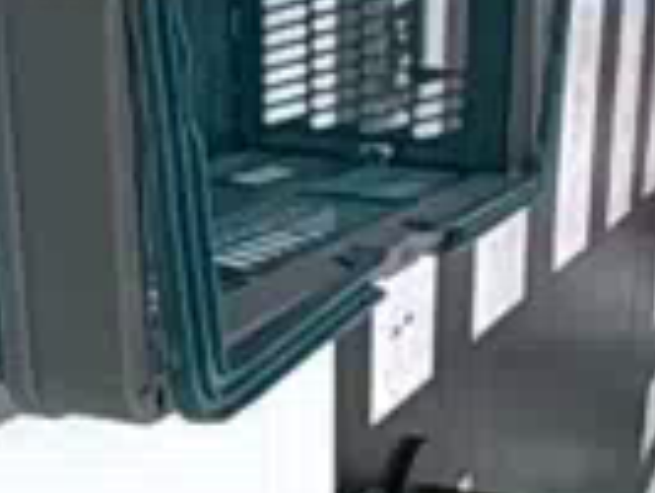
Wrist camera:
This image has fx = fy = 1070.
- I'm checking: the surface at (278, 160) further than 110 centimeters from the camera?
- nope
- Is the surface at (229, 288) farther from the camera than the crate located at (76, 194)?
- yep
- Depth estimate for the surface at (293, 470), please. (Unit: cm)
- 65.7 centimeters
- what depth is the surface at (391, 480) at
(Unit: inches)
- 112.9 inches
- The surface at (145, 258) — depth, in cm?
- 24.1 centimeters
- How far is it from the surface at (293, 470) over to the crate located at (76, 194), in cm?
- 44.5 centimeters
